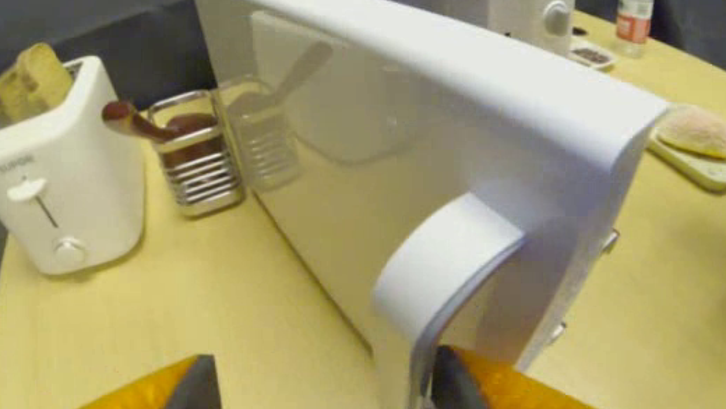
distance from camera to the small tray near 704,164 (inches)? Answer: 18.0 in
camera to the metal rack near 197,154 distance pls
Report lengths in inches. Answer: 16.9 in
Camera-to-toaster near 62,182 range (inches)? Answer: 13.2 in
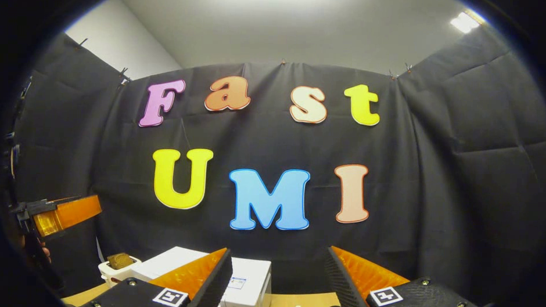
distance from camera to the point at 191,82 (inches)? Answer: 34.0 in
camera to the microwave oven near 248,297 distance pls
Report lengths in inches. Answer: 12.4 in
Camera-to-point at 300,43 range (inches)? Answer: 71.2 in
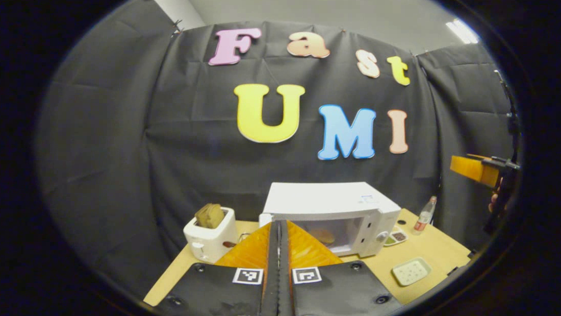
distance from camera to the white microwave oven near 332,217 (inches)? Answer: 16.4 in
camera to the point at 313,158 distance pls
Report lengths in inches. Answer: 32.2 in
Camera-to-white toaster near 211,239 range (inches)? Answer: 15.8 in
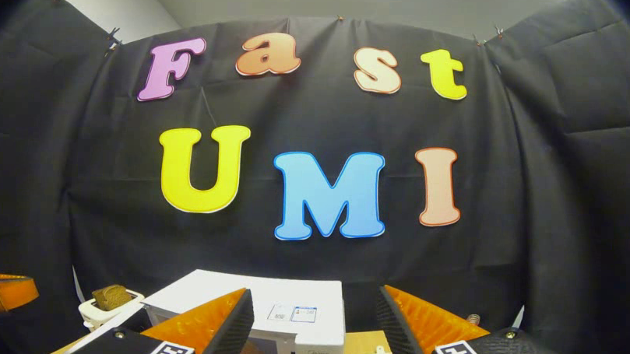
distance from camera to the microwave oven near 283,331 (inches)? Answer: 13.0 in
camera to the point at 352,169 distance pls
Report lengths in inches. Answer: 29.2 in
Camera-to-point at 265,65 range (inches)? Answer: 29.6 in
